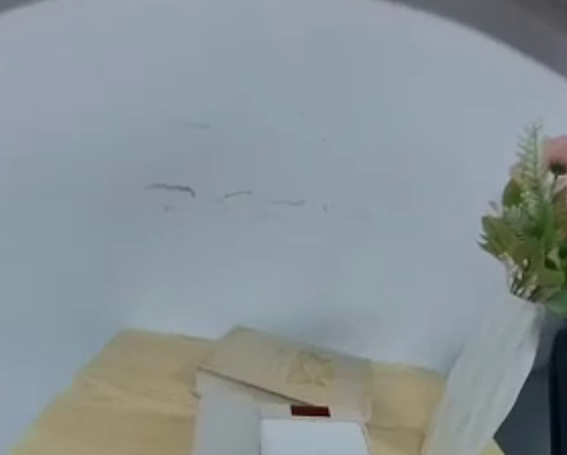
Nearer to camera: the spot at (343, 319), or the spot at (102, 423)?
spot at (102, 423)

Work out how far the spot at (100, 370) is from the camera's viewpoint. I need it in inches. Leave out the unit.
14.3

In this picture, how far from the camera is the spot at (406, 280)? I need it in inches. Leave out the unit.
20.3

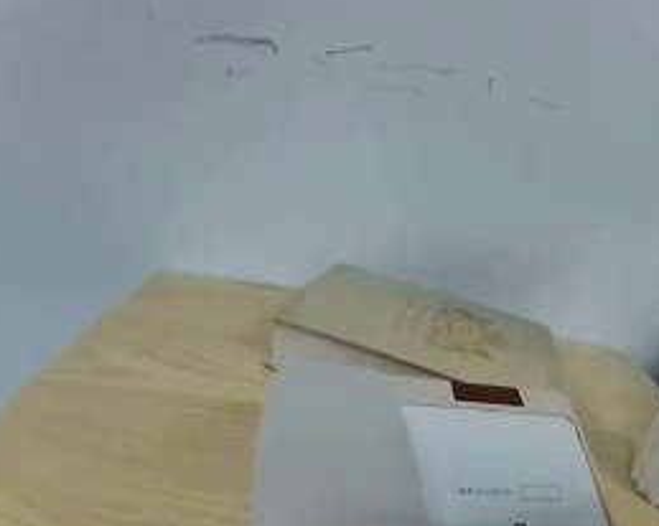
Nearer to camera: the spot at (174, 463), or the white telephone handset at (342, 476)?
white telephone handset at (342, 476)

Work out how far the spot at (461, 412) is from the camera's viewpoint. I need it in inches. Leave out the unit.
6.6

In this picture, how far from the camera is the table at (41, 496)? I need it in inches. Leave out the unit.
6.3

